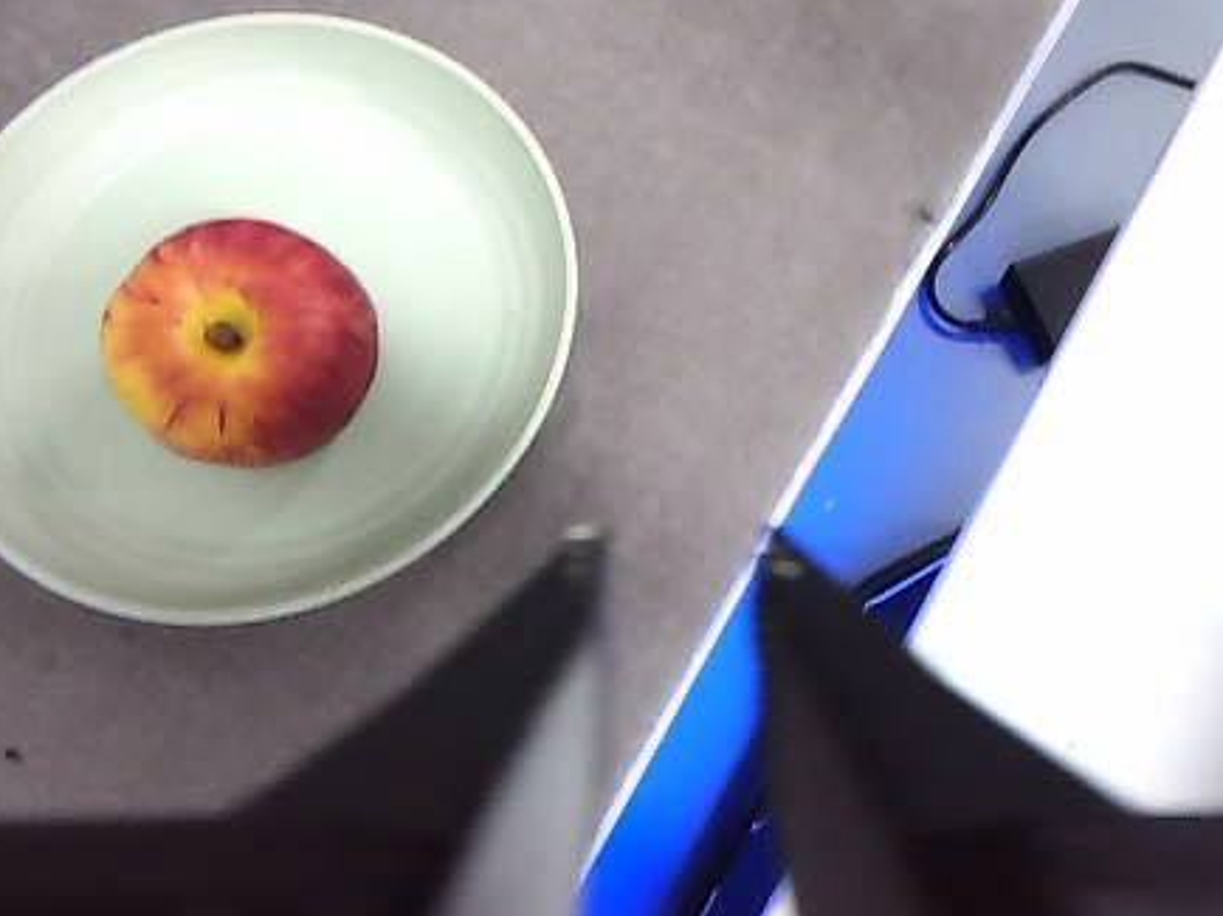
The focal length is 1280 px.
(1) Do you know how wide the apple is in millimetres? A rough figure will do.
Solution: Roughly 71 mm.
(2) Which has the larger distance to the camera, the plate or the apple?
Solution: The plate.
